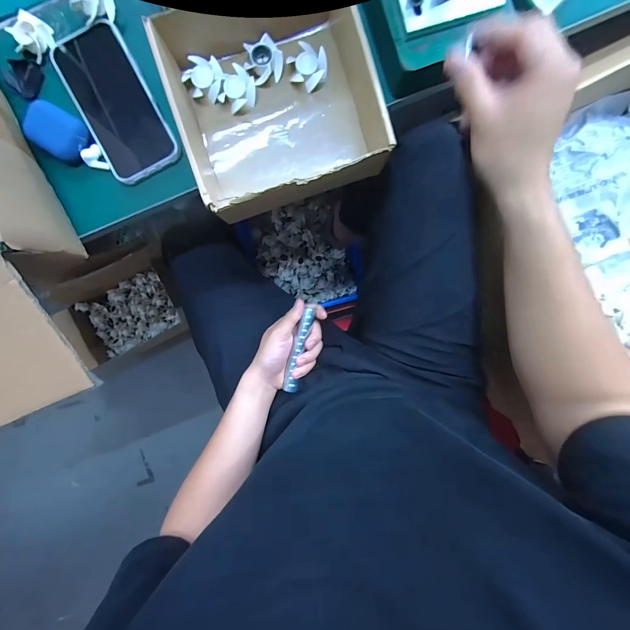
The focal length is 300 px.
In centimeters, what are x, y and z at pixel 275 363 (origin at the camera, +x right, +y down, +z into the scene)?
(-5.6, 7.0, 43.3)

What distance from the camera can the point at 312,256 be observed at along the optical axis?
3.071ft

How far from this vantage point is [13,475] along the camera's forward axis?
3.763ft

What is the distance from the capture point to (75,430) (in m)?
1.186

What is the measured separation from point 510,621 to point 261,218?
0.980 m

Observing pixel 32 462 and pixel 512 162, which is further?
pixel 32 462

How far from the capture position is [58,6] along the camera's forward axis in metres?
0.367

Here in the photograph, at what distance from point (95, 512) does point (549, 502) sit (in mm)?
1618

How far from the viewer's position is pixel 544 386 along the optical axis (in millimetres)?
324

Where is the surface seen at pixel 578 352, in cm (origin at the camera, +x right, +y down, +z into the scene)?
(26.0, 3.7, 29.6)

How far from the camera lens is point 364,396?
406mm

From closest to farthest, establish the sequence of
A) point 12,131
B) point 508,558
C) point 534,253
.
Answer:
point 508,558
point 534,253
point 12,131

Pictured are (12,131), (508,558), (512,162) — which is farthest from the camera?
(12,131)

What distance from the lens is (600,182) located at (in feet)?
1.583

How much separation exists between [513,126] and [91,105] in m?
0.448

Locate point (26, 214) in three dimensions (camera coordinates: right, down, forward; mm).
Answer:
(-281, -98, 293)

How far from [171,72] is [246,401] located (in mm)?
397

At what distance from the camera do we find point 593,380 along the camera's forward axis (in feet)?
0.960

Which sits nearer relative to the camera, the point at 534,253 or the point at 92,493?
the point at 534,253

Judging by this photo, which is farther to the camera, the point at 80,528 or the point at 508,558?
the point at 80,528

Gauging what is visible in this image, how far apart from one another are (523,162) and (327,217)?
71.0cm

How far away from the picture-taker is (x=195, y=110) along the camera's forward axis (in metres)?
0.357

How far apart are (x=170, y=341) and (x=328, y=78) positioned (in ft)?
3.350
